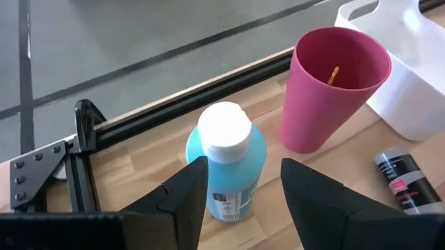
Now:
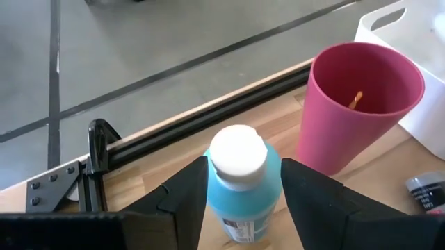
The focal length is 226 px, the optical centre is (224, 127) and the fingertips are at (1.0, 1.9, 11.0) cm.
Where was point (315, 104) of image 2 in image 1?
[297, 81]
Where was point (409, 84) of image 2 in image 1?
[379, 63]
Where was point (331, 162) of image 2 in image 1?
[311, 140]
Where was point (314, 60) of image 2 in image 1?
[297, 42]
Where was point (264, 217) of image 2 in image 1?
[249, 190]
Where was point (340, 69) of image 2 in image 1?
[320, 51]
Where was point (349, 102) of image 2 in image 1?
[327, 79]
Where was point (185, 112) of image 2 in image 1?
[170, 95]
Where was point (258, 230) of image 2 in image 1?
[244, 203]
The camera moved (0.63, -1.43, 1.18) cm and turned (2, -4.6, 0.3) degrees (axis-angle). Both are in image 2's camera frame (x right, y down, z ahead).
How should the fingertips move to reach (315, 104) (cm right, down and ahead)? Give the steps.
Same point in image 1: (297, 81)
Lens distortion: small
Without the rotation = (297, 81) rotated by (-2, 4.6, -0.3) degrees = (317, 87)
Disparity in y = 87 - 104 = -17 px
Pixels from centre = 87 - 127 = -40 px
Depth = (focal length * move down - pixels from centre * move ahead) / disparity = (226 * (-1.43) - (-40) * 1.18) / (-17) = (-323.18 - (-47.2)) / (-17) = -275.98 / (-17) = 16.2 cm
Right of the camera = (x - centre x) * depth / focal length = (315 - 224) * 16.2 / 226 = 6.5 cm
Down from the camera = (y - centre y) * depth / focal length = (104 - 127) * 16.2 / 226 = -1.6 cm
Offset = (right, down, depth) - fingertips = (6.5, -1.6, 16.2) - (1.0, 1.9, 11.0) = (5.5, -3.5, 5.2) cm
Between the fingers? no
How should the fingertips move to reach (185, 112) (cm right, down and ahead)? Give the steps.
Same point in image 1: (170, 95)
Lens distortion: small
Without the rotation = (170, 95) rotated by (-2, 4.6, -0.3) degrees = (189, 104)
Disparity in y = 104 - 112 = -8 px, too small to triangulate
Depth: about 31.2 cm
Right of the camera = (x - centre x) * depth / focal length = (185 - 224) * 31.2 / 226 = -5.4 cm
Down from the camera = (y - centre y) * depth / focal length = (112 - 127) * 31.2 / 226 = -2.1 cm
Offset = (right, down, depth) - fingertips = (-5.4, -2.1, 31.2) - (1.0, 1.9, 11.0) = (-6.4, -4.0, 20.2) cm
Between the fingers? no
